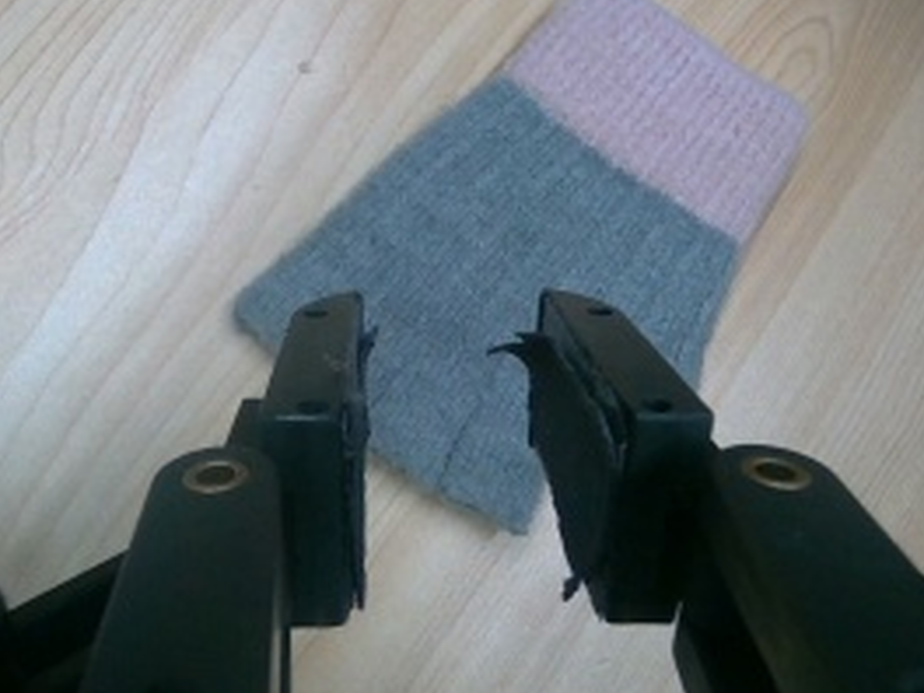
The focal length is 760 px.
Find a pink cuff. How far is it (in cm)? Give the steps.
Position in the image: (673, 113)
Edges: (547, 20), (779, 183)
Span in the image = √((779 − 547)² + (183 − 20)²) = 284 px
Physical span ≈ 8.7 cm
Depth = focal length × physical span / span in the image = 760 × 8.7 / 284 = 23.3 cm
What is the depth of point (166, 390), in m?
0.19
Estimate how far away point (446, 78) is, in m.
0.23
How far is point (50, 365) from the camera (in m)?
0.19
